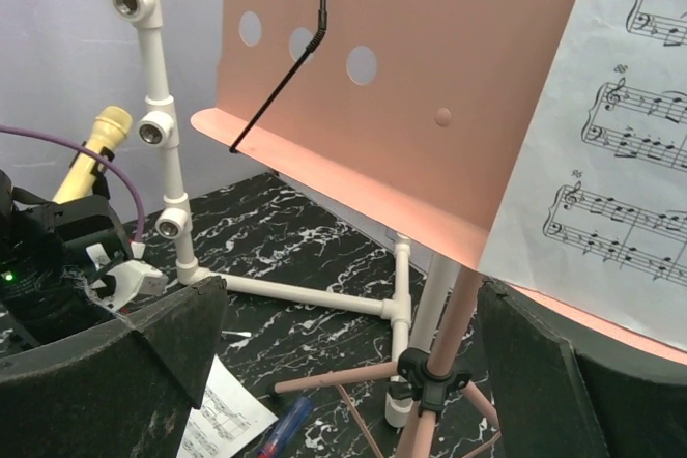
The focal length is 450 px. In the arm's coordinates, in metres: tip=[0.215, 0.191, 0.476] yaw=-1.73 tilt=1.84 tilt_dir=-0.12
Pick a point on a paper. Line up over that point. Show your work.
Paper: pixel (653, 224)
Spot straight below the gripper: below the image
Offset right in the image ≈ 0.114 m
Offset up in the image ≈ 0.028 m
Image right, in the arm's axes = (cos(yaw), sin(yaw)) = (cos(-1.73), sin(-1.73)) = (-0.159, -0.987)
Image up, in the arm's axes = (-sin(yaw), cos(yaw)) = (0.987, -0.159)
Move = offset right · image right + offset up · image up = 0.114 · (-0.159, -0.987) + 0.028 · (0.987, -0.159) = (0.010, -0.117) m
Target = tip + move = (0.215, 0.191) + (0.010, -0.117) = (0.225, 0.074) m
Distance to move = √(0.010² + (-0.117)²) = 0.117 m
Lined up already (within 0.02 m)? 0.117 ≥ 0.02, so no
